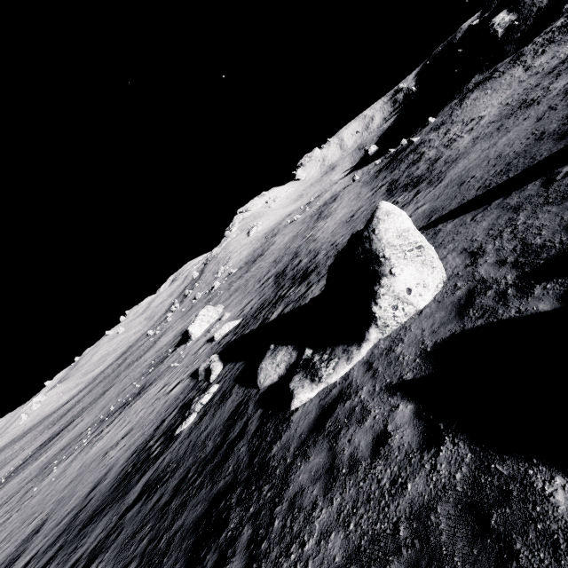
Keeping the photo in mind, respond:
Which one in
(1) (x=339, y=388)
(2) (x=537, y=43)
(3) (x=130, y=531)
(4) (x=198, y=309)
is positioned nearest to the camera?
(1) (x=339, y=388)

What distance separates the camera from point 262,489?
6.53 m

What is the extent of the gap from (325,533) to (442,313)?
521 centimetres

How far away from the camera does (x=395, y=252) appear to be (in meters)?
8.31

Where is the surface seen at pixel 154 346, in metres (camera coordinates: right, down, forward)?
(-25.35, 12.28, 55.75)

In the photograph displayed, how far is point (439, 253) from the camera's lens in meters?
9.84

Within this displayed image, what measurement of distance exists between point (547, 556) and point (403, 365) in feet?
12.7

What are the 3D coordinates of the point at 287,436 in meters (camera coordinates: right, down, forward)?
(0.11, 4.00, 7.47)

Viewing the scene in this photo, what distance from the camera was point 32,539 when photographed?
630 inches

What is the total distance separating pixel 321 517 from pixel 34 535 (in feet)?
70.7

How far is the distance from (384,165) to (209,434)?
5342 centimetres

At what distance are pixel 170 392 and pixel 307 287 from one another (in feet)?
45.3

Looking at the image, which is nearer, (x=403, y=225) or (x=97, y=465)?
(x=403, y=225)

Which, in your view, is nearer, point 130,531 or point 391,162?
point 130,531

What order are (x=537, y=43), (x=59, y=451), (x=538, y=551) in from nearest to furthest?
(x=538, y=551)
(x=59, y=451)
(x=537, y=43)

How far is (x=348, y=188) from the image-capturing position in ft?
198

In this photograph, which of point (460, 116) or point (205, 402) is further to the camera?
point (460, 116)

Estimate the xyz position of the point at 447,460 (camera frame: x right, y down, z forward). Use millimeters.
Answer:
(2385, 2566, 4137)

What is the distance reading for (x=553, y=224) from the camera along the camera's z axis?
6762 mm

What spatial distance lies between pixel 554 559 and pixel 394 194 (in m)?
29.0

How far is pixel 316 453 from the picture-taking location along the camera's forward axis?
617 centimetres

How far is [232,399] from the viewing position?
1270cm

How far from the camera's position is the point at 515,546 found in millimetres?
2871
